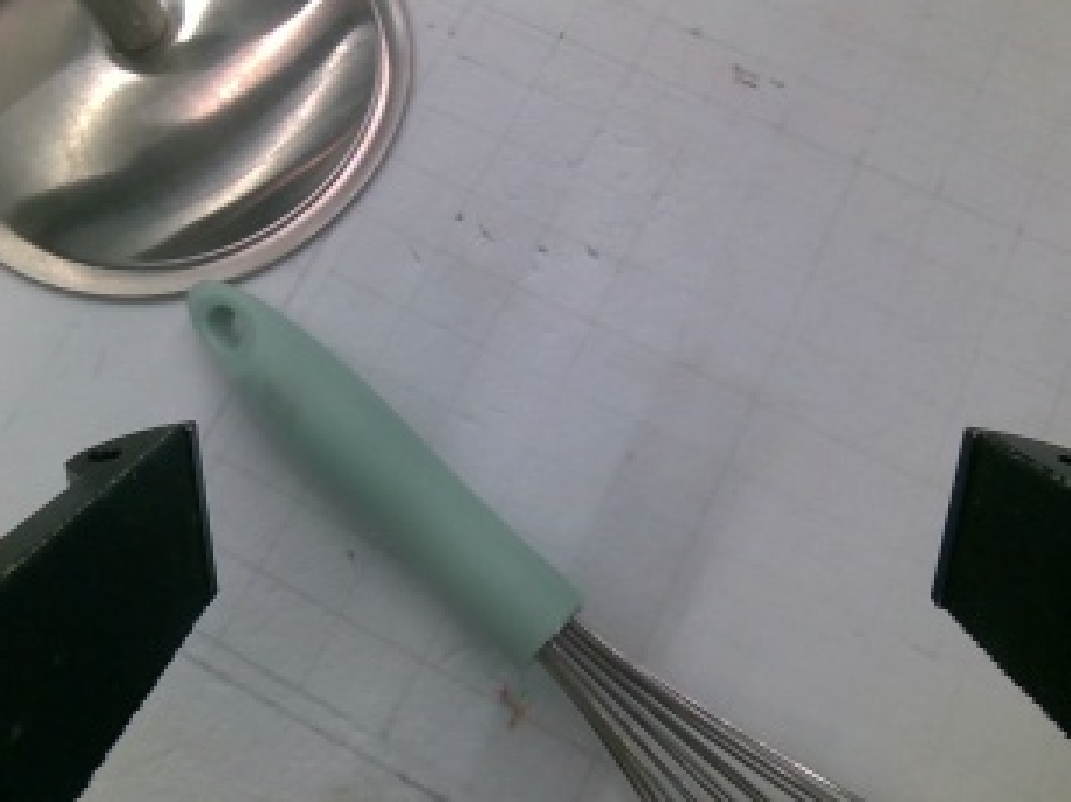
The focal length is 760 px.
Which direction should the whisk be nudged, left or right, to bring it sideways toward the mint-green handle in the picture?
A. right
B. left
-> B
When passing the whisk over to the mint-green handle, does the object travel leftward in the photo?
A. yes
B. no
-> A
